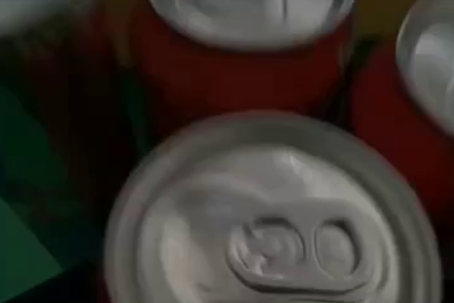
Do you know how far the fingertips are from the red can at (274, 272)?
1.6 inches

